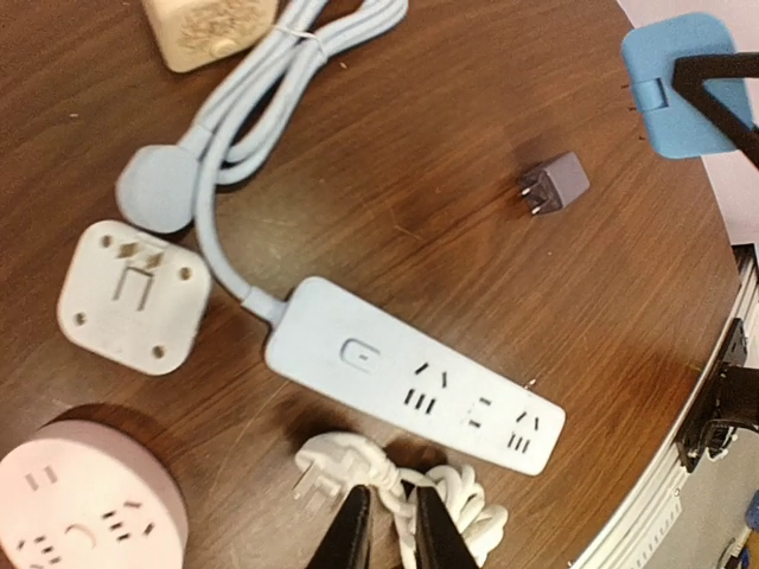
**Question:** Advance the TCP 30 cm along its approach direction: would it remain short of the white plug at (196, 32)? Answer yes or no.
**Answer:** No.

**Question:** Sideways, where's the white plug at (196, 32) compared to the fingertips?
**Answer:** Looks like 8.8 cm to the left.

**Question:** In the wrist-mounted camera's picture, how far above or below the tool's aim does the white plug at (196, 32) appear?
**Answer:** About 13.7 cm up.

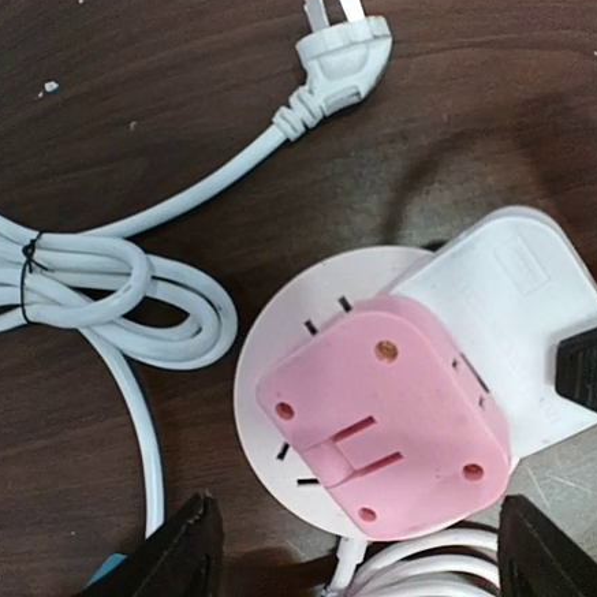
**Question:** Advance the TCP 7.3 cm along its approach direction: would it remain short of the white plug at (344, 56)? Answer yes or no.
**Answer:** Yes.

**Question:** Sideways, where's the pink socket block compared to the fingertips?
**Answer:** Looks like 0.5 cm to the right.

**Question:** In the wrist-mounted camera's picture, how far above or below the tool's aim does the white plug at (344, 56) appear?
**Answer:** About 9.8 cm up.

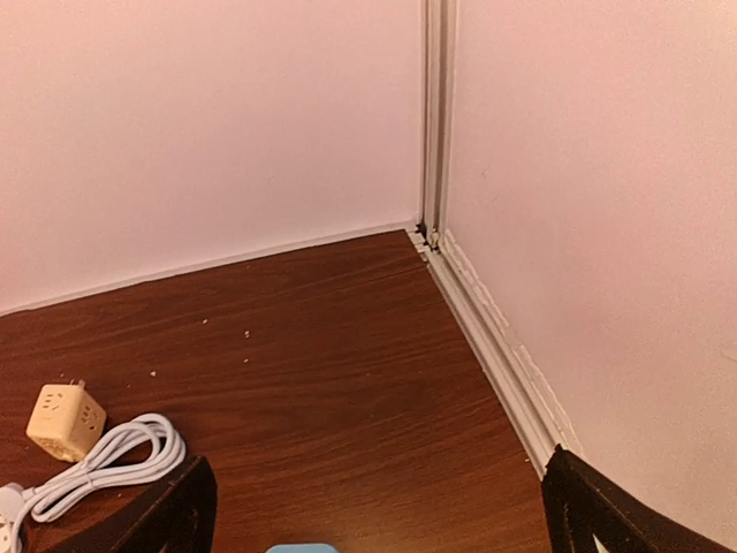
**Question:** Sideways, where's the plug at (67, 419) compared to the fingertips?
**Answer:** Looks like 27.0 cm to the left.

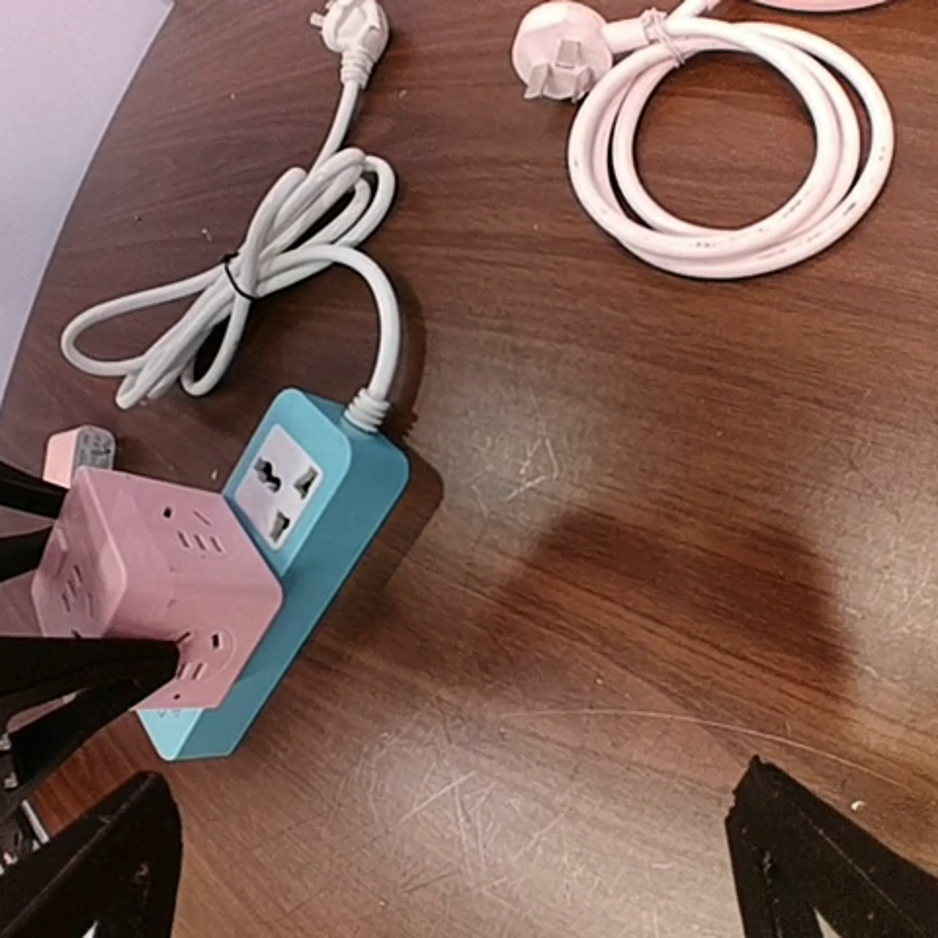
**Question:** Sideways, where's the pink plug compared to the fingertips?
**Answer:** Looks like 8.7 cm to the left.

